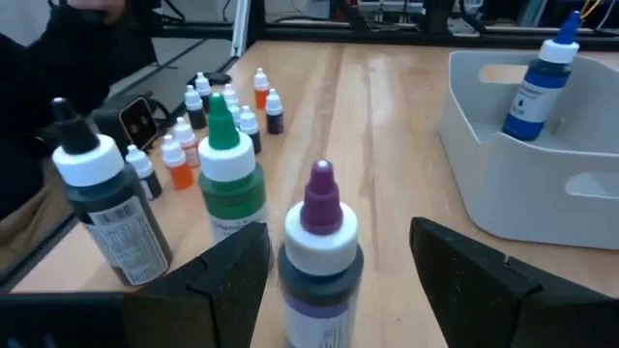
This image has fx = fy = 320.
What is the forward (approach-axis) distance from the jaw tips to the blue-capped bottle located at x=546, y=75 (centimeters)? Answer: Looks like 21 centimeters.
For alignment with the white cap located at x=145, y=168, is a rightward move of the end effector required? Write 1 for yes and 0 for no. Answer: 0
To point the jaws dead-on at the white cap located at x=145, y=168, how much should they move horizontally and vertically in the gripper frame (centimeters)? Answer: Move the gripper 14 centimeters left and 3 centimeters down.
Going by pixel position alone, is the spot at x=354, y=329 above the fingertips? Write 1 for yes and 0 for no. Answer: 0.
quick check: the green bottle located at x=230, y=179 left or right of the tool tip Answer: Going by the photo, left.
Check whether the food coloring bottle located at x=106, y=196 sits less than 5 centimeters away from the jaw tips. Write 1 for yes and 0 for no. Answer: 0
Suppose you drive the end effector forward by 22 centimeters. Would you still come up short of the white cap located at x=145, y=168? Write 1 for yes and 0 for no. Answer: 0
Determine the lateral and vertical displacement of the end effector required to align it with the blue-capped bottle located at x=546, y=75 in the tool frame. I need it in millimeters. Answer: It's 211 millimeters right and 41 millimeters up.
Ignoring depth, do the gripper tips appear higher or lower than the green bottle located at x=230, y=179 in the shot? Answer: In the shot, the gripper tips appear lower than the green bottle located at x=230, y=179.
